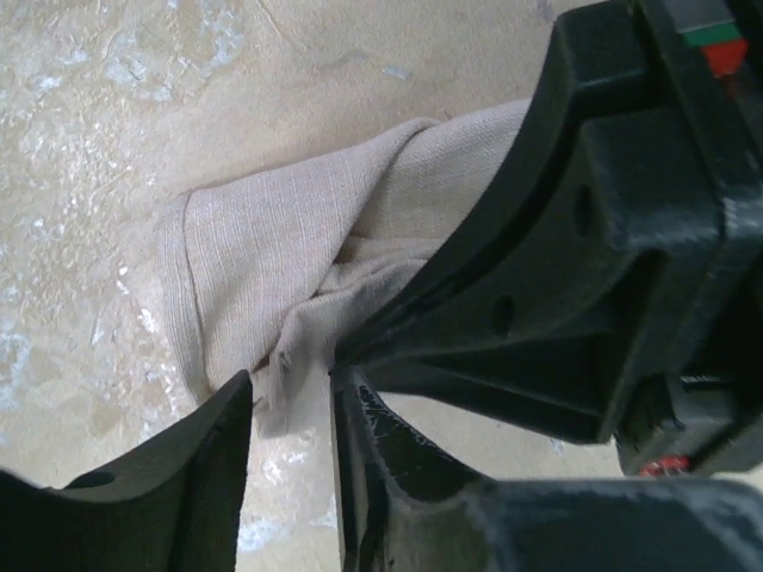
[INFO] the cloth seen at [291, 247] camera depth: 15 centimetres
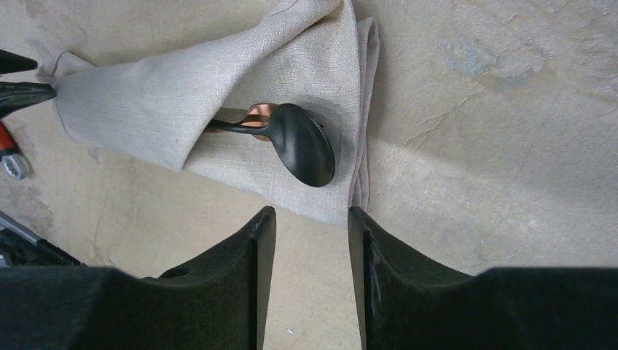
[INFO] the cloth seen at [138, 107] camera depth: 21 centimetres
